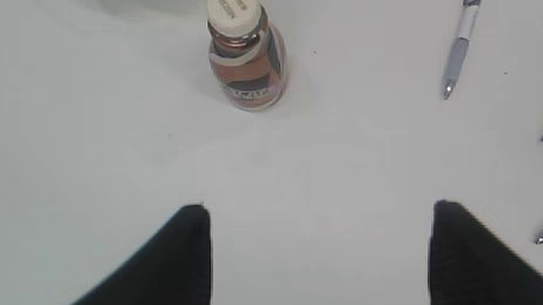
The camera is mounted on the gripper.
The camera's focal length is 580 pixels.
fingertips to the bottle under 13 cm?
No
